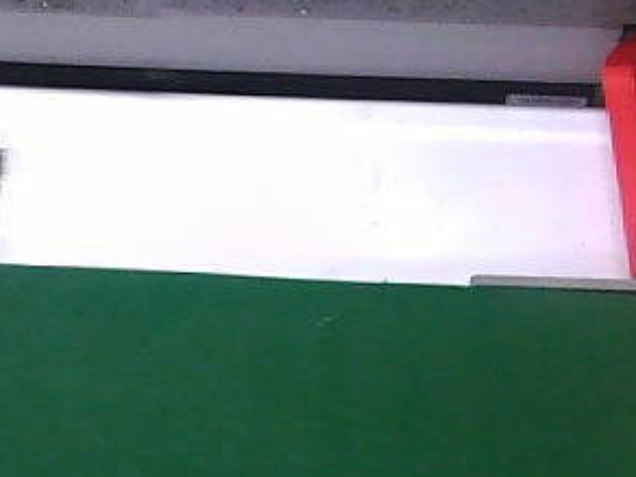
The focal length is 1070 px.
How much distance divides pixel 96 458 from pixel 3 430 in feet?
0.11

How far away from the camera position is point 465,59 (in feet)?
1.78

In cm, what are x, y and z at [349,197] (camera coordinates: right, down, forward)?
(1.5, -1.9, 50.9)

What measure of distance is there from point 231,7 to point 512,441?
26.0 centimetres

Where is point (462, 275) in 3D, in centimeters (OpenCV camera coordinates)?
(6.3, 1.6, 47.7)

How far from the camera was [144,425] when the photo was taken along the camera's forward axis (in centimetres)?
34.5

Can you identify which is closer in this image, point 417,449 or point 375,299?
point 417,449

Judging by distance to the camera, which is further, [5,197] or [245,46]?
[245,46]

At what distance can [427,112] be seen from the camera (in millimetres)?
548

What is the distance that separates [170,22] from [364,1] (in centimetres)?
9.9

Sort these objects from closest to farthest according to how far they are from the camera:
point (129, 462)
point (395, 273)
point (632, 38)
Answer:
1. point (129, 462)
2. point (395, 273)
3. point (632, 38)

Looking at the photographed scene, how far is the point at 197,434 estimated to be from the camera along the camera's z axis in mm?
344

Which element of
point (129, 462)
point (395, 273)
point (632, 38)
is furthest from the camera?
point (632, 38)

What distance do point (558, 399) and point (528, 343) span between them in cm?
2.3

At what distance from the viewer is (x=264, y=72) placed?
0.56 meters

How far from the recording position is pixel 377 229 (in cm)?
49.5

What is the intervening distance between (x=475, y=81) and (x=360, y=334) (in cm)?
22.5

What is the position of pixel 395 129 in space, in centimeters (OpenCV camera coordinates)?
(3.8, -5.3, 53.9)

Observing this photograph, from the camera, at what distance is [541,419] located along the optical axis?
1.146ft

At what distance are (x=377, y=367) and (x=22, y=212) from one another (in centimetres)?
21.9

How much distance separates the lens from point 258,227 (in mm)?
496

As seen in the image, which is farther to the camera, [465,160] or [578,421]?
[465,160]

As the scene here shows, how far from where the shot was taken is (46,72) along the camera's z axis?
56.3cm
